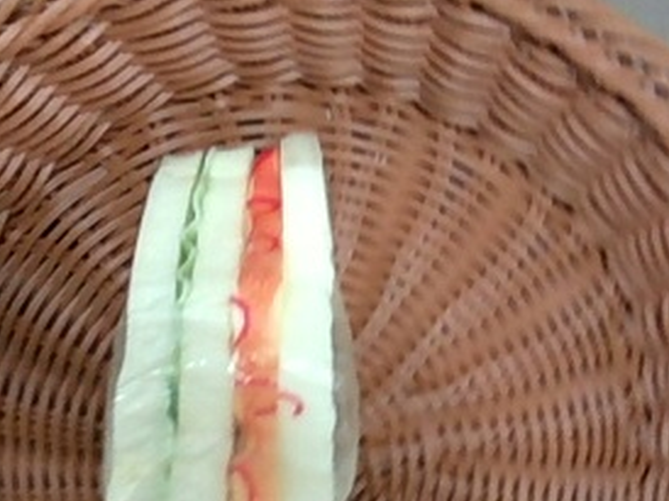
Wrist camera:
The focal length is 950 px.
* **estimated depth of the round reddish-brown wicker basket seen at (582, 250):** 289 millimetres
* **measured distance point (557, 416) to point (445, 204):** 73 millimetres
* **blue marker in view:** no
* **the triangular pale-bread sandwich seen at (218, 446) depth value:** 196 millimetres
